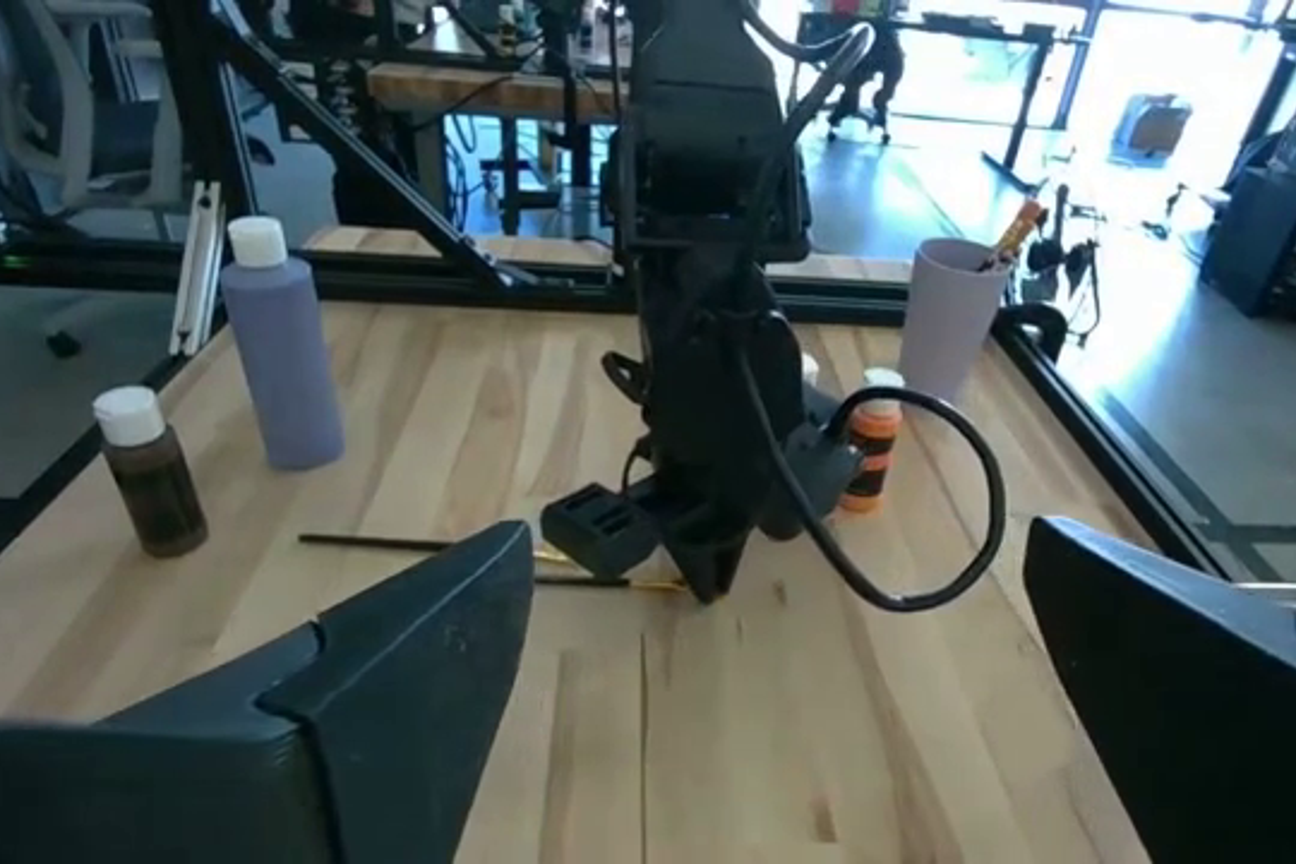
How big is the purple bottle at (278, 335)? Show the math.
True span ≈ 16.4 cm
Edges: (251, 218), (310, 466)
Apparent span = √((310 - 251)² + (466 - 218)²) = 255 px
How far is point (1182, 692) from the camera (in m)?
0.080
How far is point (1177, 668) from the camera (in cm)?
8.1
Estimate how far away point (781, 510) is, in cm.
36.1
